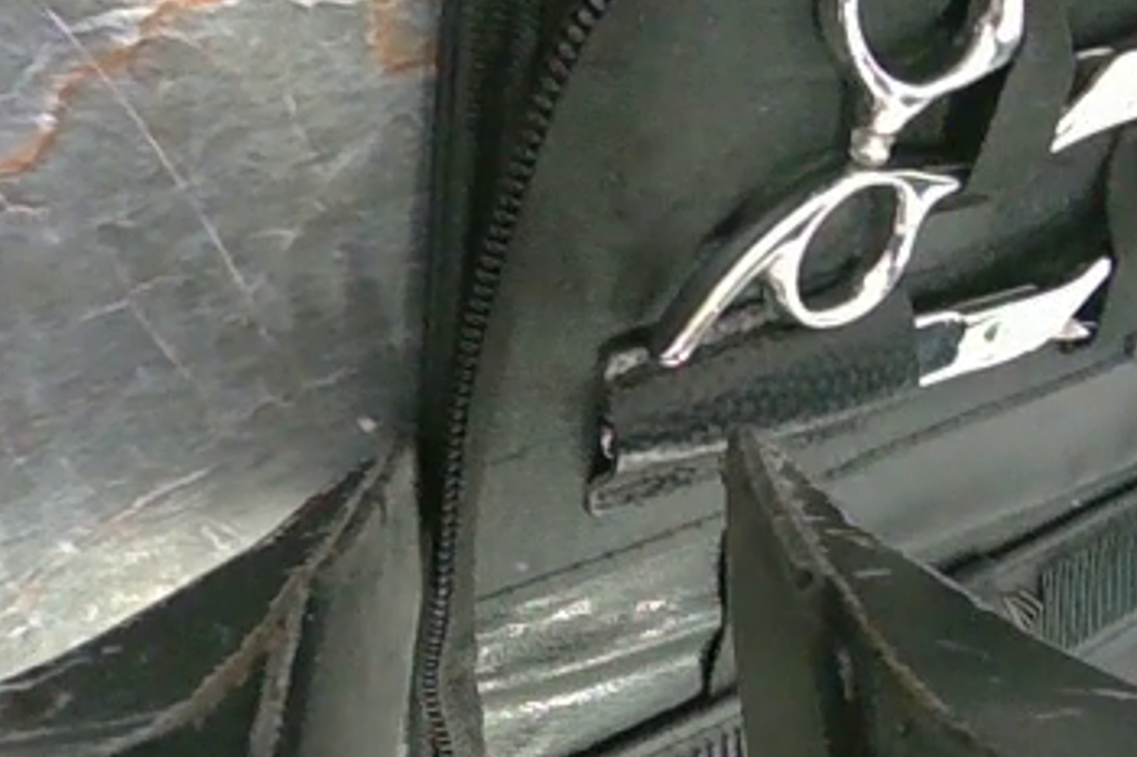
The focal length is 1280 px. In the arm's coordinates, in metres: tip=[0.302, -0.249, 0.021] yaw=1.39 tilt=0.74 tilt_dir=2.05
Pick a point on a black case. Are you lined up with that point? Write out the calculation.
Black case: pixel (641, 76)
Going straight down, the gripper lands at: (530, 436)
Gap right in the image ≈ 0.016 m
Gap up in the image ≈ 0.043 m
Image right, in the arm's axes = (cos(yaw), sin(yaw)) = (cos(1.39), sin(1.39)) = (0.180, 0.984)
Image up, in the arm's axes = (-sin(yaw), cos(yaw)) = (-0.984, 0.180)
Move = gap right × image right + gap up × image up = 0.016 × (0.180, 0.984) + 0.043 × (-0.984, 0.180) = (-0.039, 0.023) m
Target = tip + move = (0.302, -0.249) + (-0.039, 0.023) = (0.263, -0.226) m
Length of the move = √((-0.039)² + 0.023²) = 0.045 m
Lined up (within 0.02 m)? 0.045 ≥ 0.02, so no
